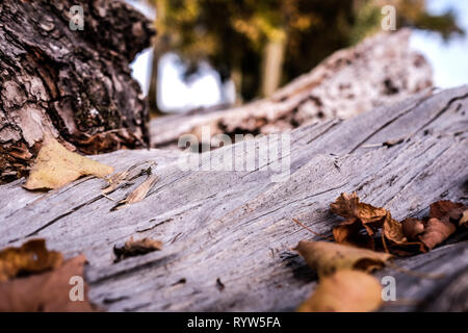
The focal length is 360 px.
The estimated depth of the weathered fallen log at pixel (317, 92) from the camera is 68.2 cm.
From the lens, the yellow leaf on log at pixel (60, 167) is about 30.2 cm away.
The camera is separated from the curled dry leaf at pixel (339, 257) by 22.9 cm.
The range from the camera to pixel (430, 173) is 33.3 cm.
